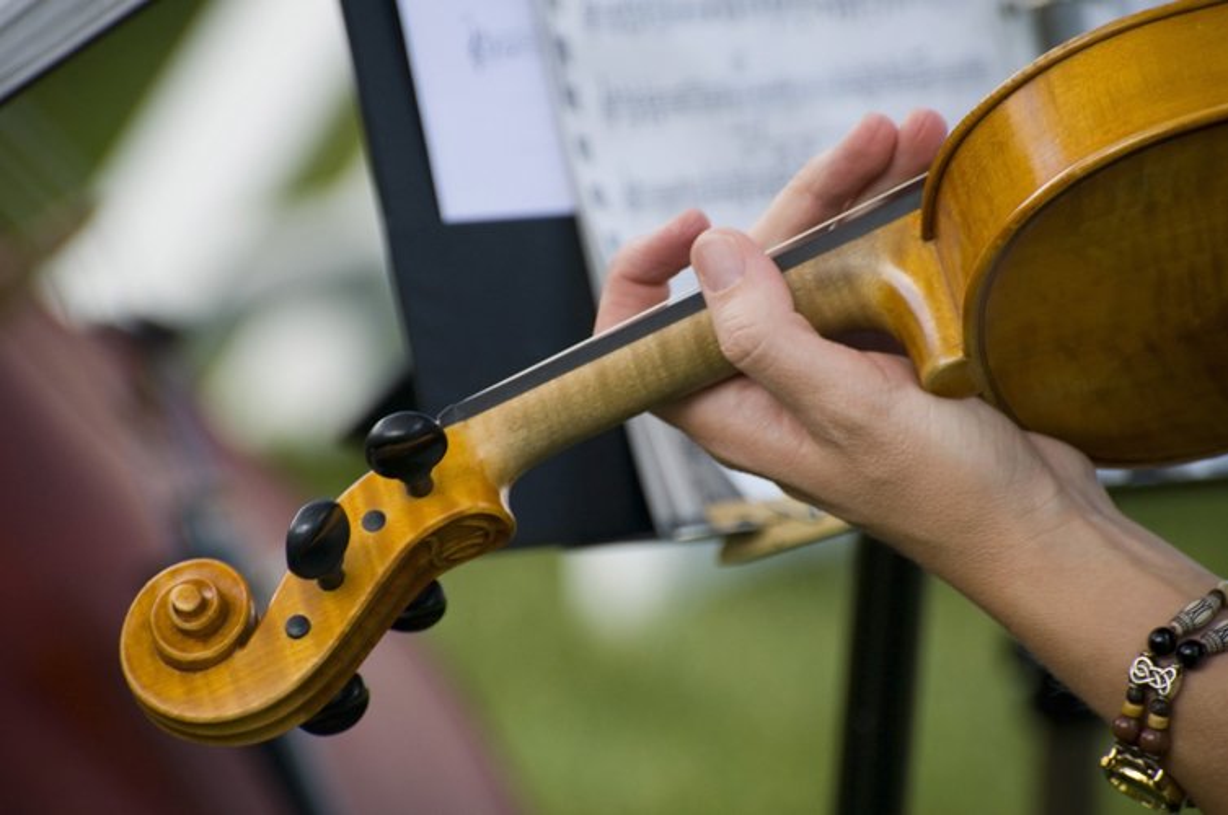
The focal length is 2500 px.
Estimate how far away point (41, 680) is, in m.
0.845
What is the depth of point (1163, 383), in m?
0.639
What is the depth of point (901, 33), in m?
0.836
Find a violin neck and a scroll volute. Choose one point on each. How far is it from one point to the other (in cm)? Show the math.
Violin neck: pixel (690, 351), depth: about 65.0 cm
Scroll volute: pixel (304, 616), depth: about 63.2 cm
Difference across the image: about 11.9 cm
Depth difference = 65.0 - 63.2 = 1.8 cm
Total distance = sqrt(difference across the image^2 + depth difference^2) = sqrt(11.9^2 + 1.8^2) = 12.0 cm
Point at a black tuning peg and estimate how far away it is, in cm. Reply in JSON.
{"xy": [318, 543], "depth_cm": 60.9}
